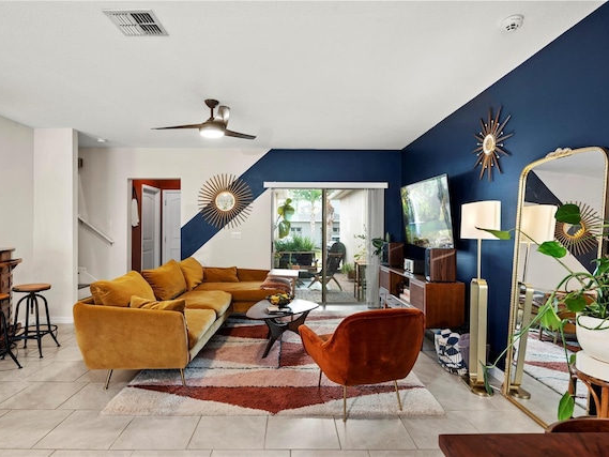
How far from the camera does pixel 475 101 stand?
3475 millimetres

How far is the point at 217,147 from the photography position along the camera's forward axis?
18.7 feet

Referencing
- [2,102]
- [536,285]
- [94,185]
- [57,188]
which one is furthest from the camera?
[94,185]

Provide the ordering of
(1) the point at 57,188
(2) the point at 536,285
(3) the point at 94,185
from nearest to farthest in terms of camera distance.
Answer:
(2) the point at 536,285 < (1) the point at 57,188 < (3) the point at 94,185

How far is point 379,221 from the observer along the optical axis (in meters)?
5.91

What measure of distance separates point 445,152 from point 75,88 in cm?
401

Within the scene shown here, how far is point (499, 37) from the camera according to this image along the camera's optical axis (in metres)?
2.40

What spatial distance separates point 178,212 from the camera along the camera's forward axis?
777cm

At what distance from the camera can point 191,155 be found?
5.76m

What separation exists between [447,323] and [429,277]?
1.61ft

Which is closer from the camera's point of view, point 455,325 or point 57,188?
point 455,325

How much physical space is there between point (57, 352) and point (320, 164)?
4394 mm

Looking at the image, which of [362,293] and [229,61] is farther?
[362,293]

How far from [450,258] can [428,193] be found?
0.97m

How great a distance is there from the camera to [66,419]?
2.42m

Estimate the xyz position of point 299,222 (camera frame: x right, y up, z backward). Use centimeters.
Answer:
(-10, 11, -600)

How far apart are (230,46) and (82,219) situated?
14.3 ft

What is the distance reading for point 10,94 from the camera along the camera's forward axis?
3.40 metres

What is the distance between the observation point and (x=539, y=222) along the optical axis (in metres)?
2.44

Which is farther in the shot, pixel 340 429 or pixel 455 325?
pixel 455 325

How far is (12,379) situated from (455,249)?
4435 millimetres

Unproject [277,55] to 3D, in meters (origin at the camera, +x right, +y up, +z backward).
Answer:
(-0.20, 1.31, -2.62)

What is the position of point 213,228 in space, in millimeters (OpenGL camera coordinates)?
(-1542, 0, -5815)
